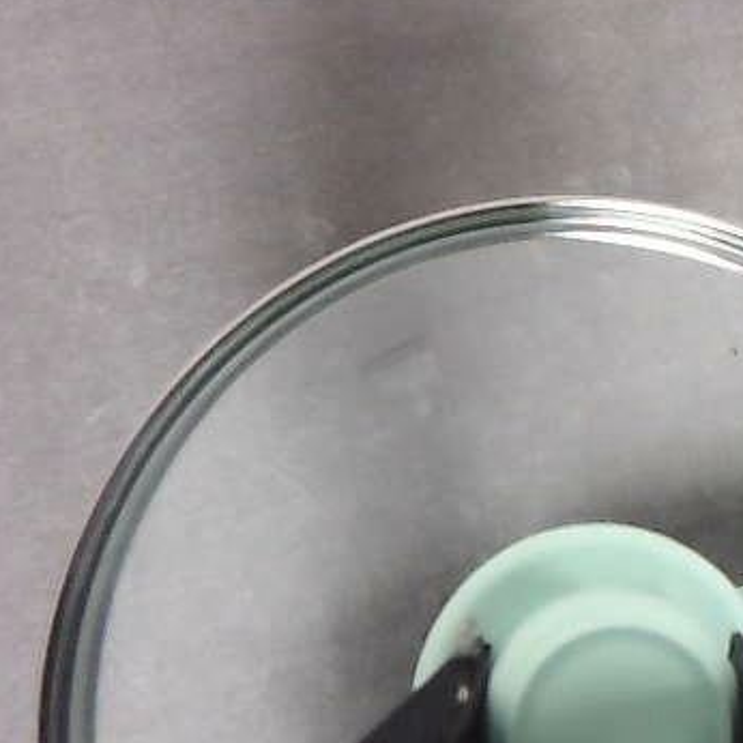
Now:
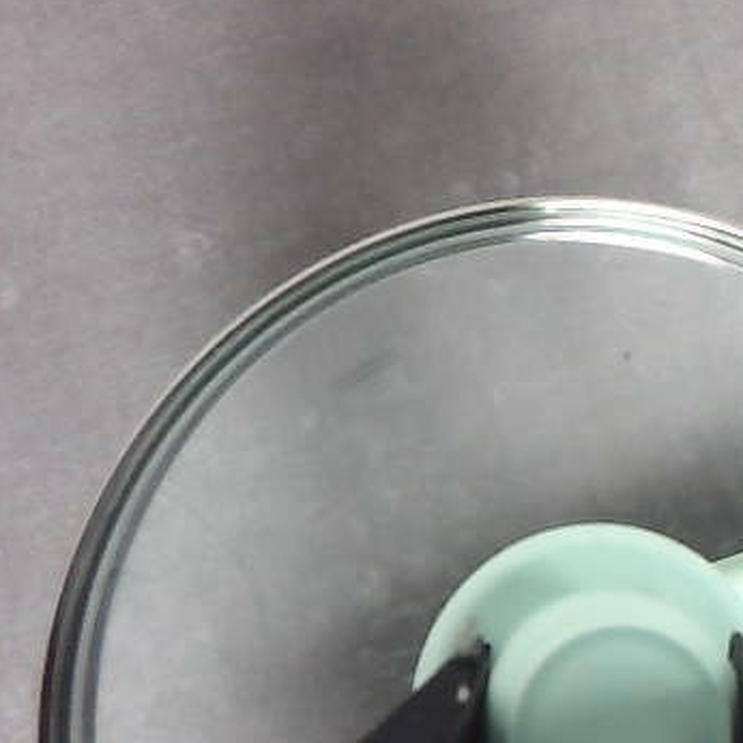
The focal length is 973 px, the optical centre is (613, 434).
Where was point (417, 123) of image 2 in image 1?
[535, 116]
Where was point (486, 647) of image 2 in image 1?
on the gripper
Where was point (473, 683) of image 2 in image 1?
on the gripper
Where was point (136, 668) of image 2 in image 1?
[255, 644]
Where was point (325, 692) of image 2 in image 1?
hidden
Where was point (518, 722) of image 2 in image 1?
moved
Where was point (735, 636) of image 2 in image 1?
on the gripper
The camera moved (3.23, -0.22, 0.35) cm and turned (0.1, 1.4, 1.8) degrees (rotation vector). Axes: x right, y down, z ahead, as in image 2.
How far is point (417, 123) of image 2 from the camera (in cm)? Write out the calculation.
Match in image 1: (535, 116)
Lens distortion: small
Corrected for the turn = (535, 116) rotated by (-0.1, -1.4, -1.8) degrees = (501, 120)
Shift in x = 501 - 417 = 84 px
Pixels from centre = 501 - 613 = -112 px
Depth = (focal length * move right - pixels from centre * move ahead) / shift = (973 * 3.23 - (-112) * 0.35) / 84 = (3142.79 - (-39.2)) / 84 = 3181.99 / 84 = 37.9 cm
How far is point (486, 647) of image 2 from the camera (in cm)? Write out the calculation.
Match in image 1: it moves with the camera, so can't triangulate
Estimated depth ≈ 11.6 cm
